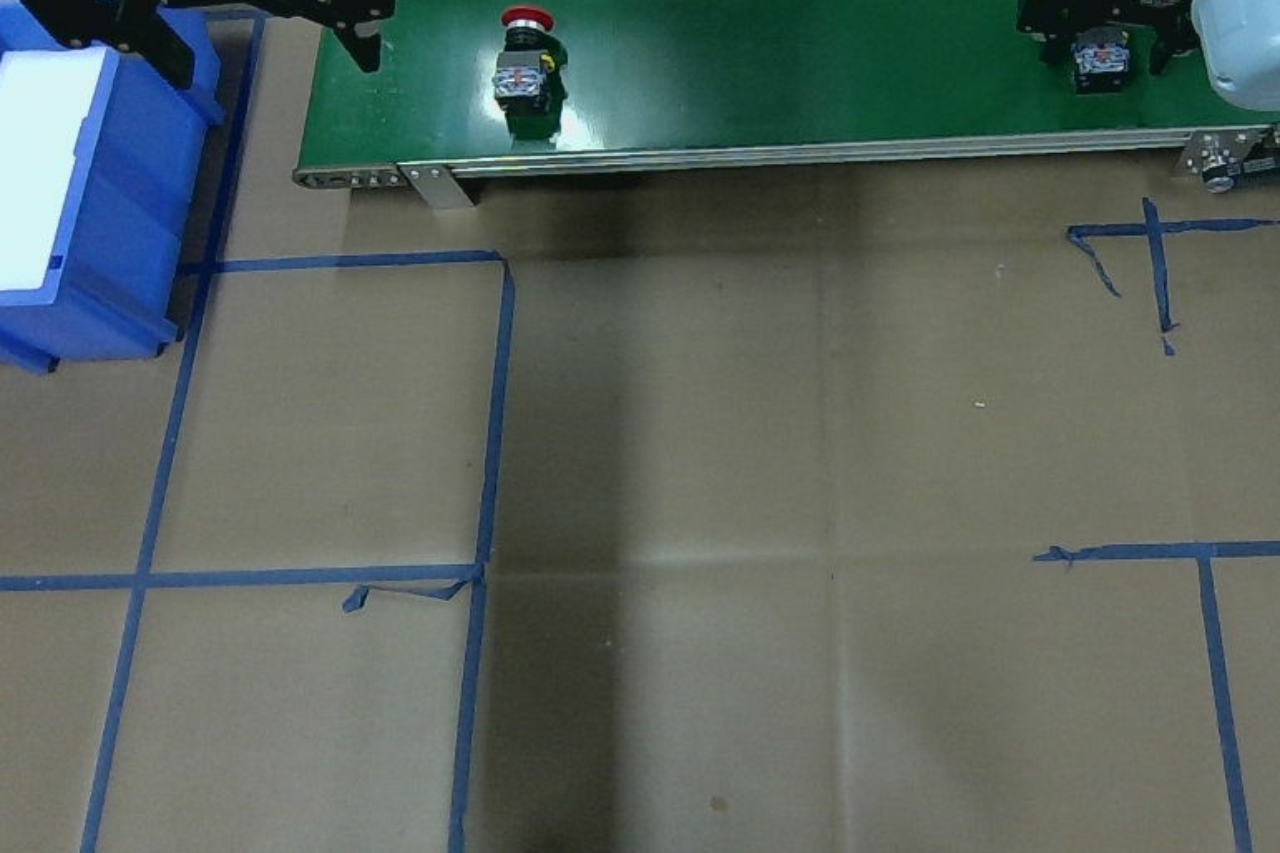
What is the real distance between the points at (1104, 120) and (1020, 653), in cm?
37.3
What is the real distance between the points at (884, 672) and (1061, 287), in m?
0.304
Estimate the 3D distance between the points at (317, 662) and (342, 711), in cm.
3.6
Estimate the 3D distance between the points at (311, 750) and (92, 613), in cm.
19.2
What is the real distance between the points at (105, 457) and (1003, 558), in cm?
65.0
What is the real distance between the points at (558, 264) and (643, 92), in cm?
14.7
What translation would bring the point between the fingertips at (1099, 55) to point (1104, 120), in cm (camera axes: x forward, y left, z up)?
-1.3, 0.0, -4.9
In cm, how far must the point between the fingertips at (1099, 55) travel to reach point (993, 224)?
14.7
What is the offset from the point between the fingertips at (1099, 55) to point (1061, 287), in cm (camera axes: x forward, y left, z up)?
1.3, 2.5, -17.0
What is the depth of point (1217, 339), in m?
0.834
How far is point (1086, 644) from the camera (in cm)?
75.8
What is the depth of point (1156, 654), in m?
0.751
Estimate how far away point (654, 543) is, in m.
0.798
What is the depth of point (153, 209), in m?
0.876
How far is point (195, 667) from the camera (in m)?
0.779
